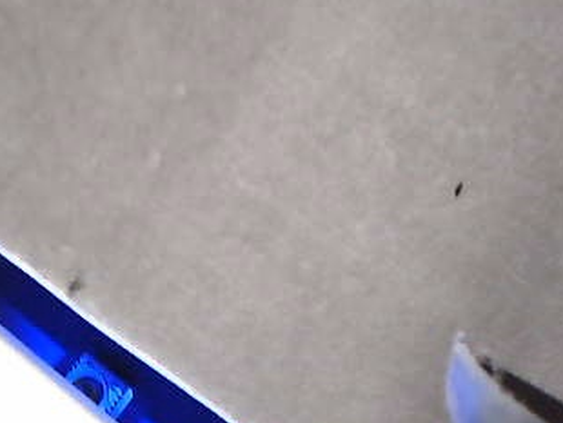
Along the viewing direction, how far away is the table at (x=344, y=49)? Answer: 35.1 cm
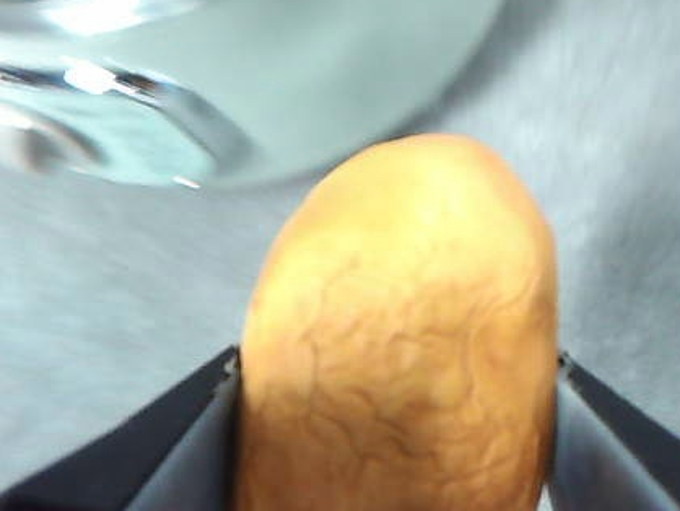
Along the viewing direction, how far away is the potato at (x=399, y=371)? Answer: 9.6 cm
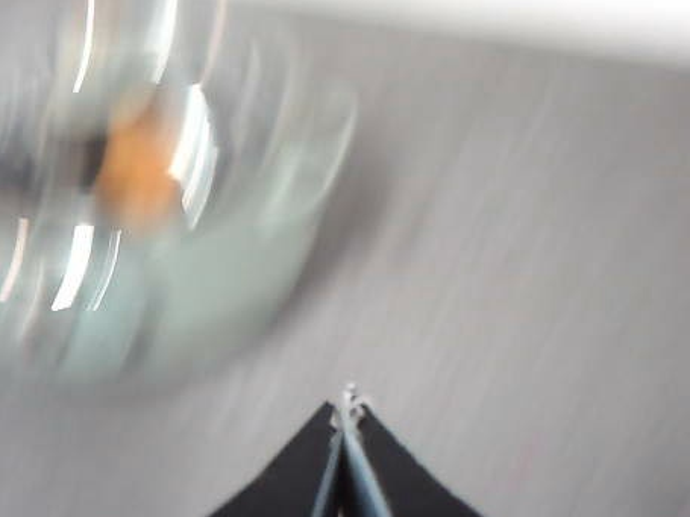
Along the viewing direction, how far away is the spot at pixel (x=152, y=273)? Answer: 42.0 cm
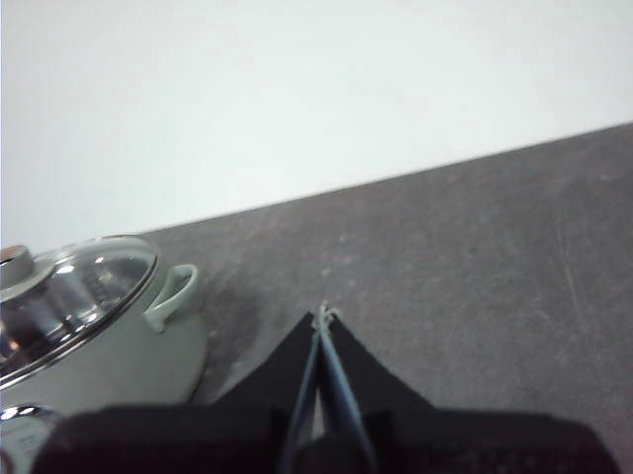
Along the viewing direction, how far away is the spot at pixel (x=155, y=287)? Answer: 40.6 cm
